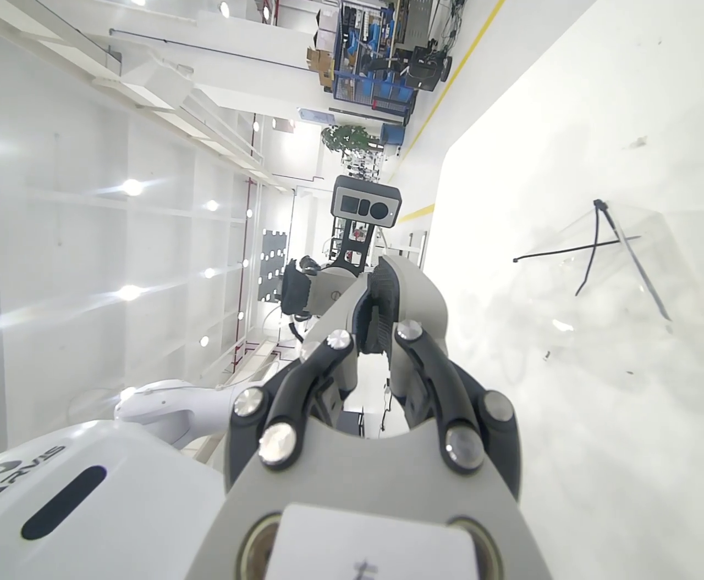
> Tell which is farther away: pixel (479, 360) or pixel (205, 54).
pixel (205, 54)
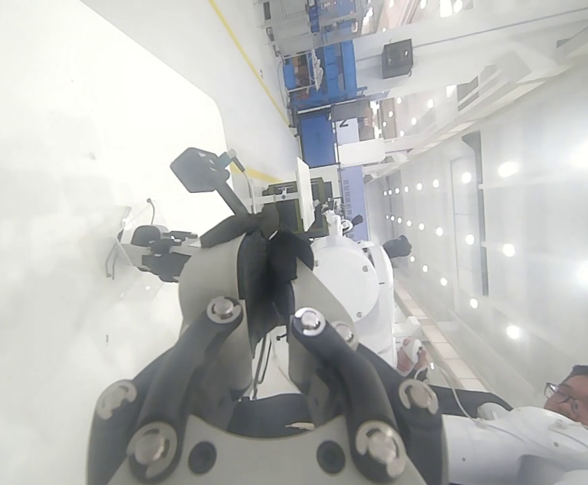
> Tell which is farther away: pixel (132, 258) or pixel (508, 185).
pixel (508, 185)
